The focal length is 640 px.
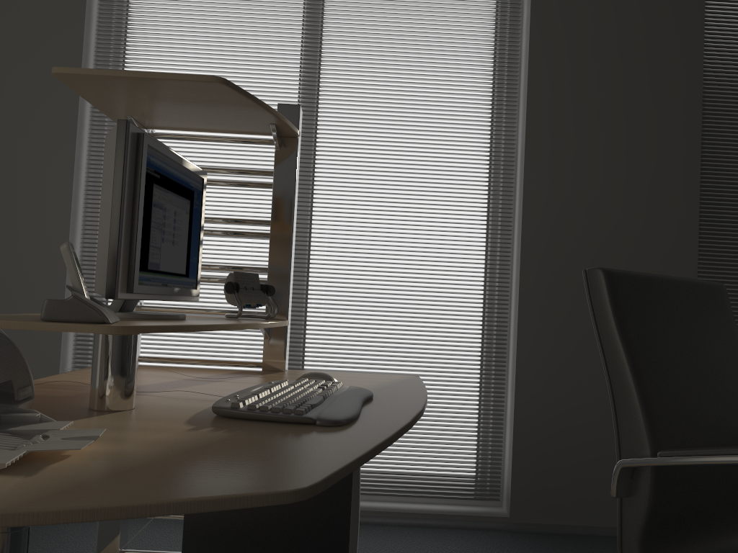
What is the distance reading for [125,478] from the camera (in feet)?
2.45

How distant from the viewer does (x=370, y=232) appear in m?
3.03

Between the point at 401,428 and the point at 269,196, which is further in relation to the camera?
the point at 269,196

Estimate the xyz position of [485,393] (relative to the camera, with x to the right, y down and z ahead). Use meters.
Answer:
(0.54, 0.55, 2.98)

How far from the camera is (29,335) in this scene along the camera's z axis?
9.18ft

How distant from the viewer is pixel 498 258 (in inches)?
118

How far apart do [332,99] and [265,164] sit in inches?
16.8

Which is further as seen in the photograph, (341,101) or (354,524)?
(341,101)

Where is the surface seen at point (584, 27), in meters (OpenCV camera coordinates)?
(0.98, -1.13, 2.91)

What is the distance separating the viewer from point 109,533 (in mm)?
1931

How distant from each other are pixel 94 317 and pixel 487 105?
2272 millimetres

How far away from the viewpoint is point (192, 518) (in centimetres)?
171

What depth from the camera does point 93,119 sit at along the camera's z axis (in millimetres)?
2986

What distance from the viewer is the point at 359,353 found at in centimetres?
290

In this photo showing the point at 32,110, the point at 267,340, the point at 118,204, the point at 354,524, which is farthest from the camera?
the point at 32,110

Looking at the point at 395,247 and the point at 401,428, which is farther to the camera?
the point at 395,247

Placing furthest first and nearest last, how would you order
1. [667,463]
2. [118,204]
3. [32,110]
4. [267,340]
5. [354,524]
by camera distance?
1. [32,110]
2. [267,340]
3. [354,524]
4. [118,204]
5. [667,463]

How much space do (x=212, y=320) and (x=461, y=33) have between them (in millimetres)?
2113

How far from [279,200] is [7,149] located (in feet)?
5.28

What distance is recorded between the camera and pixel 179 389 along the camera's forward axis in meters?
1.48

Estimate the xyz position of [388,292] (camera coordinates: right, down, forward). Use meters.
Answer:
(0.09, 0.08, 3.02)

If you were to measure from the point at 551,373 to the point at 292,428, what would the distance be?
78.4 inches

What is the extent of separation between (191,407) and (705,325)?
1.11 metres
